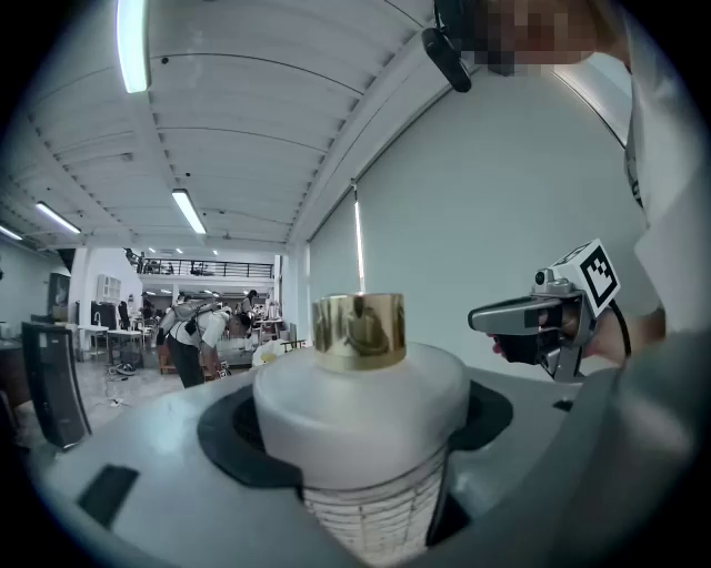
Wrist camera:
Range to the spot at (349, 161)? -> The spot at (349, 161) sits 1485 millimeters from the camera.
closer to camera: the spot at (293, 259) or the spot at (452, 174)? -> Comparing the spot at (293, 259) with the spot at (452, 174), the nearer to the camera is the spot at (452, 174).
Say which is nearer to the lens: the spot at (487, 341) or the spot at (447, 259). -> Comparing the spot at (487, 341) and the spot at (447, 259), the smaller distance from the camera belongs to the spot at (487, 341).
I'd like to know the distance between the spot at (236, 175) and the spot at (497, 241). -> The estimated distance from the spot at (497, 241) to the spot at (236, 175) is 2640 millimeters.
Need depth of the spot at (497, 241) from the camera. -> The spot at (497, 241) sits 619 millimeters from the camera.
